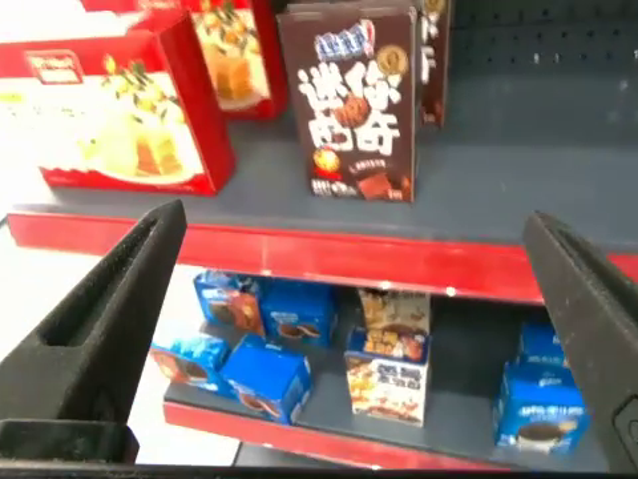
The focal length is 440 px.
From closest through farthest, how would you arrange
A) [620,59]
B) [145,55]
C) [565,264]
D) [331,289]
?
[565,264] < [145,55] < [620,59] < [331,289]

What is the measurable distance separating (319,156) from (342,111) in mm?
47

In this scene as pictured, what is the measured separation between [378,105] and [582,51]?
1.111ft

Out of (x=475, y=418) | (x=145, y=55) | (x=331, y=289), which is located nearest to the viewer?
(x=145, y=55)

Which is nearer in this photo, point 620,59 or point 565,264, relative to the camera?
point 565,264

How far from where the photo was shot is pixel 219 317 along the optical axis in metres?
0.774

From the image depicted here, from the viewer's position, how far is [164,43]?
0.314 meters

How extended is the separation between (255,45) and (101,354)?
425 millimetres

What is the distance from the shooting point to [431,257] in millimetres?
331

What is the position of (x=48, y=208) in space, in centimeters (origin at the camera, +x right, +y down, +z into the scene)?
(-26.5, -3.1, 42.0)

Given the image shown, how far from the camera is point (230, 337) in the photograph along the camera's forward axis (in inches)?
29.47

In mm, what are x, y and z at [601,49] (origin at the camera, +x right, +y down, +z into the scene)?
(317, -213, 485)

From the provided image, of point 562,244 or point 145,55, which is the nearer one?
point 562,244

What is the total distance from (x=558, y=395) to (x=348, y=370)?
262 mm

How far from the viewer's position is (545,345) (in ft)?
1.855

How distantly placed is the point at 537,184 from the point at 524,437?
0.375 metres

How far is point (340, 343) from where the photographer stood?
73.8cm

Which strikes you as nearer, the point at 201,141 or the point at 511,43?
the point at 201,141

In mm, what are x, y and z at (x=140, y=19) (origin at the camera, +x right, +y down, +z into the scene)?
(-143, -176, 345)

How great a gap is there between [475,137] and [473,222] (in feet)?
0.424

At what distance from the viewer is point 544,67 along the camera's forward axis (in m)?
0.510

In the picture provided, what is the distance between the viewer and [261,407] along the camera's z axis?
0.648 metres

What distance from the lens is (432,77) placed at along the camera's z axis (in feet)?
1.361
